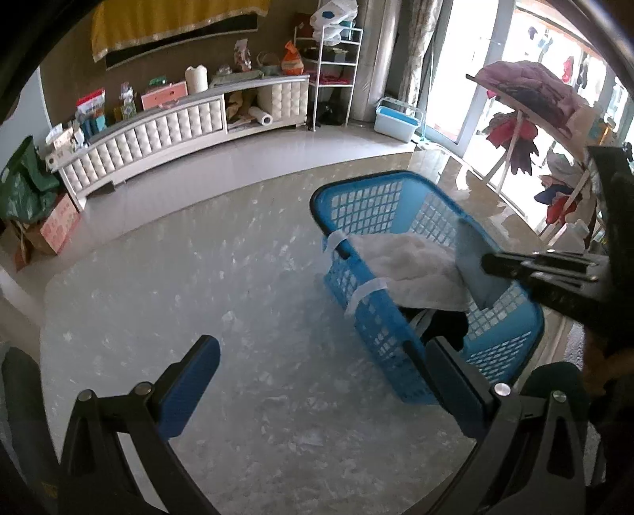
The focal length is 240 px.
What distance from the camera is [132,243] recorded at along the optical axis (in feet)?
1.144

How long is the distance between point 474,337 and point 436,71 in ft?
7.062

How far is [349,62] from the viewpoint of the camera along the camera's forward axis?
1.238m

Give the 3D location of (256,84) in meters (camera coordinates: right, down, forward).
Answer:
(-0.392, -1.107, 1.150)

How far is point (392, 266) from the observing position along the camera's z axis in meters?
0.232

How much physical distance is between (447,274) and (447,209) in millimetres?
100

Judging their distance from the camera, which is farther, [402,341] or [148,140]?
[148,140]

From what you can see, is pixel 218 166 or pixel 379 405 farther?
pixel 218 166

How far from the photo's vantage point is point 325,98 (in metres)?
1.614

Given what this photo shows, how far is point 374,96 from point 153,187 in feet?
5.574

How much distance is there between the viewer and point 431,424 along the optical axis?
231mm

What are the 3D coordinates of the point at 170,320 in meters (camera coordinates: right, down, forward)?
(-0.206, 0.076, 0.281)

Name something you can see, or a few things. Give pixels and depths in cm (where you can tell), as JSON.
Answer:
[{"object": "white wire shelf", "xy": [333, 71]}, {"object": "small blue tub", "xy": [396, 118], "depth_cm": 152.6}, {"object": "light blue cloth", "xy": [474, 253], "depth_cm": 20.4}, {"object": "blue lattice laundry basket", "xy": [369, 205], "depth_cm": 29.9}, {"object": "white tufted low cabinet", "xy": [167, 130], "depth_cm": 105.2}, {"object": "white towel", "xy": [412, 261], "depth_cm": 23.0}]

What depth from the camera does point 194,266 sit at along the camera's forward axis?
0.336 meters

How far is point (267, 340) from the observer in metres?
0.284

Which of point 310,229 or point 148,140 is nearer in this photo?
point 310,229

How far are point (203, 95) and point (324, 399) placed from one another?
1519 millimetres

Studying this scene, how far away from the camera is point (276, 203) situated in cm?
43.3
